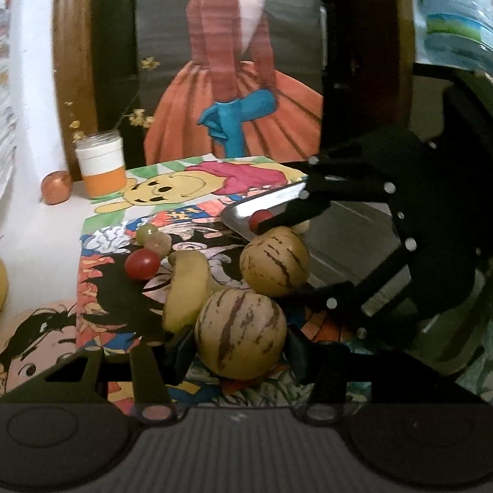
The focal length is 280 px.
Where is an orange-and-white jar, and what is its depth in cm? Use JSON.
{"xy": [98, 153], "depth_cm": 39.2}
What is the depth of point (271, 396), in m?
0.15
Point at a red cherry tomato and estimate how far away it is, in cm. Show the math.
Position in the image: (142, 264)
Endpoints: (129, 277), (154, 252)
Span in the image = √((154 - 129)² + (277 - 252)²) = 35 px
Actual span ≈ 3.1 cm
Depth = focal length · actual span / span in the image = 280 · 3.1 / 35 = 24.8 cm
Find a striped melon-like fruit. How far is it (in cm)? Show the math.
Position in the image: (241, 327)
Endpoints: (196, 324), (283, 345)
Span in the image = √((283 - 196)² + (345 - 324)²) = 89 px
Actual span ≈ 4.6 cm
Depth = focal length · actual span / span in the image = 280 · 4.6 / 89 = 14.5 cm
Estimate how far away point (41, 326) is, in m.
0.19
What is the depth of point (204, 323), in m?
0.14
